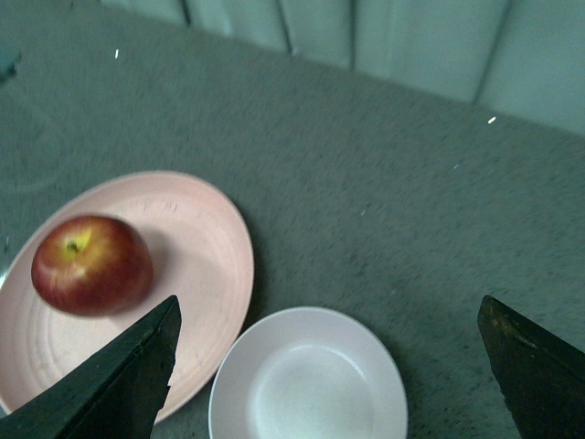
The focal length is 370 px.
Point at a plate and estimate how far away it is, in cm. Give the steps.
Location: (307, 374)
Opposite edges: (217, 373), (398, 373)
Size in pixels = 398 - 217 = 181 px
True size ≈ 12.5 cm
Distance from the camera = focal length × true size / size in pixels = 370 × 12.5 / 181 = 25.6 cm
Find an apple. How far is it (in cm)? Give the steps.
Location: (92, 270)
Opposite edges: (92, 215), (92, 315)
Size in pixels = 315 - 215 = 100 px
True size ≈ 7.9 cm
Distance from the camera = focal length × true size / size in pixels = 370 × 7.9 / 100 = 29.2 cm
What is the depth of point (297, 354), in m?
0.275
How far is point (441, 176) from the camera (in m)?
0.357
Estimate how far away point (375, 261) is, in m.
0.322
